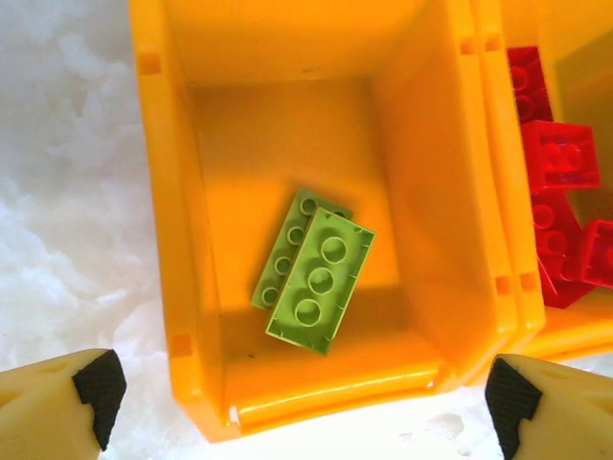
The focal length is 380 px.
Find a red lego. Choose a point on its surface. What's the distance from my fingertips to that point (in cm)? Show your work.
Where the fingertips would meet: at (303, 370), depth ~ 9.4 cm
Red lego: at (558, 149), depth ~ 18.0 cm
Forward = object depth - fingertip depth = 18.0 - 9.4 = 8.6 cm
Right of the fingertips ~ 12.4 cm
Down from the fingertips ~ -7.5 cm
Distance = sqrt(forward**2 + right**2 + down**2) = sqrt(8.6**2 + 12.4**2 + (-7.5)**2) = 16.9 cm
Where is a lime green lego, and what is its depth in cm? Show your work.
Pixel: (307, 315)
Opposite edges: (295, 344), (347, 219)
Apparent span = sqrt((347 - 295)**2 + (344 - 219)**2) = 135 px
Real span ~ 6.4 cm
Depth = focal length * real span / apparent span = 380 * 6.4 / 135 = 18.0 cm
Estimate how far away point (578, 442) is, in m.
0.065
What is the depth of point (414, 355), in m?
0.170
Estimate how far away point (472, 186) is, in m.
0.138
